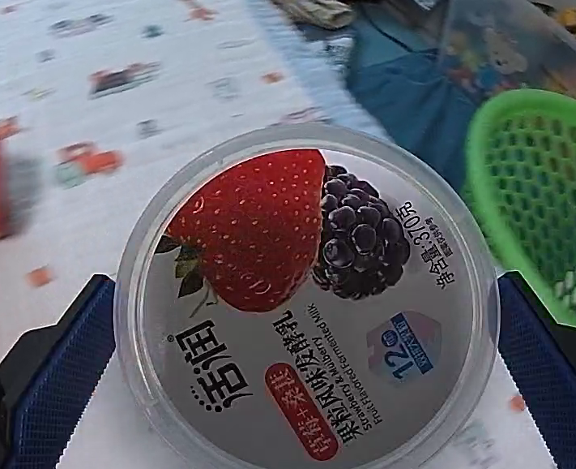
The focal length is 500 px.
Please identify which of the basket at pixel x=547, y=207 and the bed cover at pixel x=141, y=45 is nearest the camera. The bed cover.
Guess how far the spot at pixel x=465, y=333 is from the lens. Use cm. Approx. 10.6 cm.
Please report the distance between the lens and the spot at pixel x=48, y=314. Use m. Approx. 0.240 m.
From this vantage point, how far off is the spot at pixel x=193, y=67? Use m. Approx. 0.366 m.
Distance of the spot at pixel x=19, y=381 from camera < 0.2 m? Yes.
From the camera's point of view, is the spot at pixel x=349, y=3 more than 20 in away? Yes.
